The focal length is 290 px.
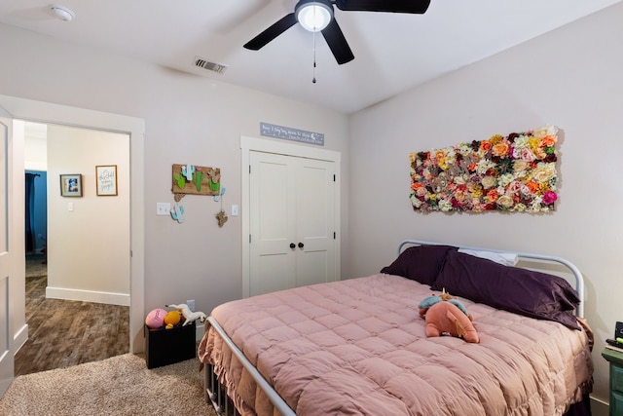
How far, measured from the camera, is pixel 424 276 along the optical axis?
2604 millimetres

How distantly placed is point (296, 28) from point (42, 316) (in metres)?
4.30

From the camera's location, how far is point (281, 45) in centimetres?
239

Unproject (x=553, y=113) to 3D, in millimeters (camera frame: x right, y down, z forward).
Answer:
(1799, -702, 2191)

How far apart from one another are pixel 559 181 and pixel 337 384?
2.19m

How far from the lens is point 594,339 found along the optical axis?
78.7 inches

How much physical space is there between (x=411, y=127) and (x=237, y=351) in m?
2.76

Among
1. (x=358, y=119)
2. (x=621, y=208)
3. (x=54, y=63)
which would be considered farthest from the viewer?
(x=358, y=119)

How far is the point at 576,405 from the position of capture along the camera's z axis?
67.7 inches

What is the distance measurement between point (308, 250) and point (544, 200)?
7.88 feet

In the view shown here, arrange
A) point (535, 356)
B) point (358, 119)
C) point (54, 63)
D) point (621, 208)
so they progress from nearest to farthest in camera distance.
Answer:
point (535, 356), point (621, 208), point (54, 63), point (358, 119)

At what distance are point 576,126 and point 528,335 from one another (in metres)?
1.53

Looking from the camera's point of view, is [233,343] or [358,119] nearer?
[233,343]

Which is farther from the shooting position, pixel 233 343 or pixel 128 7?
pixel 128 7

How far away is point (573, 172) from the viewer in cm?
210

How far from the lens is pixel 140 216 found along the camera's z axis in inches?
103

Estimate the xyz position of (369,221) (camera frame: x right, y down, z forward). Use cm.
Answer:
(73, 17, 372)

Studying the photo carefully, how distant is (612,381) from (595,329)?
1.48ft

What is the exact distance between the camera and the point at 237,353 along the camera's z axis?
4.99 feet

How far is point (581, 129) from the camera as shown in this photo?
6.77 ft

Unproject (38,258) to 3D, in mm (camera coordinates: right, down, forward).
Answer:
(-6395, 1186, 6902)

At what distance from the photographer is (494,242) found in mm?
2529
